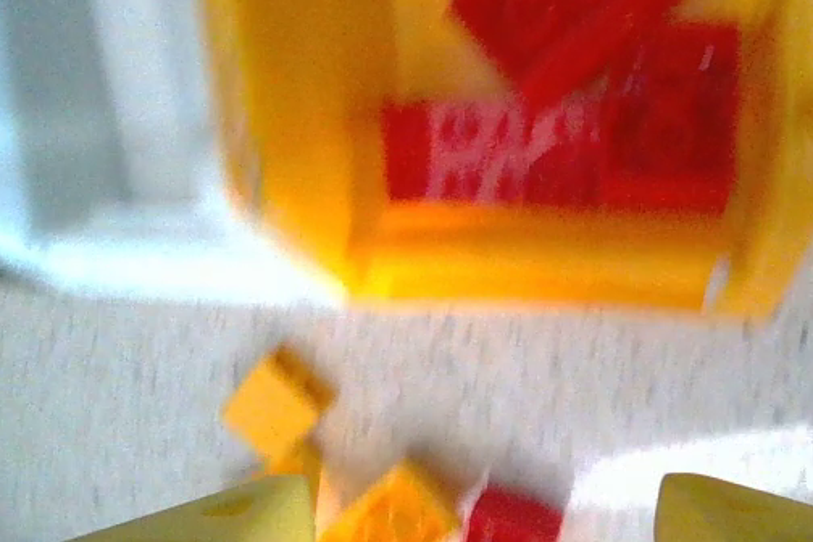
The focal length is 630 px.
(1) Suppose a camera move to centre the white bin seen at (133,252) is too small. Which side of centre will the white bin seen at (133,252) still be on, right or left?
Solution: left
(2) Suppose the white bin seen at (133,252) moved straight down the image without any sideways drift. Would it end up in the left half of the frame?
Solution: yes
